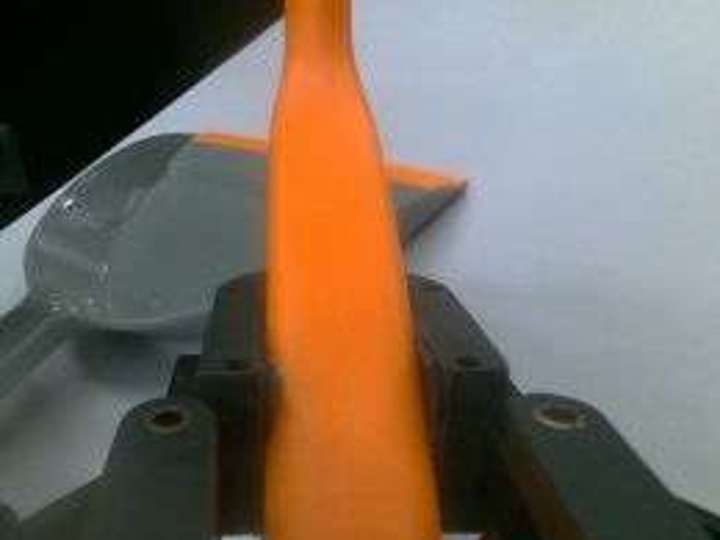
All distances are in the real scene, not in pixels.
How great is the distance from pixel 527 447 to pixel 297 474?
2.7 centimetres

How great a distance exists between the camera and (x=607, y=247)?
21.4 centimetres

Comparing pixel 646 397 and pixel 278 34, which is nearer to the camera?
pixel 646 397

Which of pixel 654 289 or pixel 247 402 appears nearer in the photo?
pixel 247 402

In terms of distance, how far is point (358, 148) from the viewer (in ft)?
0.318

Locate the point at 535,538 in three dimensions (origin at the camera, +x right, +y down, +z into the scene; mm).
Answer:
(18, 29, 66)

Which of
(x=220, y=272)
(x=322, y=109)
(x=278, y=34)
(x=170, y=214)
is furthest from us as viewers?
(x=278, y=34)

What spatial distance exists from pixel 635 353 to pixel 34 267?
22.2 centimetres

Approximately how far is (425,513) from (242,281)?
2.03 inches

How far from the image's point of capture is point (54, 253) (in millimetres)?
255

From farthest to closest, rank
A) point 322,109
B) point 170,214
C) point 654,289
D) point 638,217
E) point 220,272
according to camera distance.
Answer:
point 170,214
point 220,272
point 638,217
point 654,289
point 322,109

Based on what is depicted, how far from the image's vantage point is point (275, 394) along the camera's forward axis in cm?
8.0

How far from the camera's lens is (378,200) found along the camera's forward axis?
0.313ft

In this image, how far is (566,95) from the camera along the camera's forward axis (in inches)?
11.33

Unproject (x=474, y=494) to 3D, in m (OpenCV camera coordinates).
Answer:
(0.015, 0.029, 0.080)

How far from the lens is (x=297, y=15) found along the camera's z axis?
0.321ft

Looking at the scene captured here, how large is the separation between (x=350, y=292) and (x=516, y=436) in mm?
30

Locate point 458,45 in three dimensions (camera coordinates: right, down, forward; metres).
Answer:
(0.054, -0.127, 0.354)

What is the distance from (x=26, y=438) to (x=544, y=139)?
0.243m

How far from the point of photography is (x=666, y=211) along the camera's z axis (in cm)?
21.9

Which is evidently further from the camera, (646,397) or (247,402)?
(646,397)

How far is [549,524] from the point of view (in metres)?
0.060

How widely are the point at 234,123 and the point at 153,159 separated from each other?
5.9 centimetres
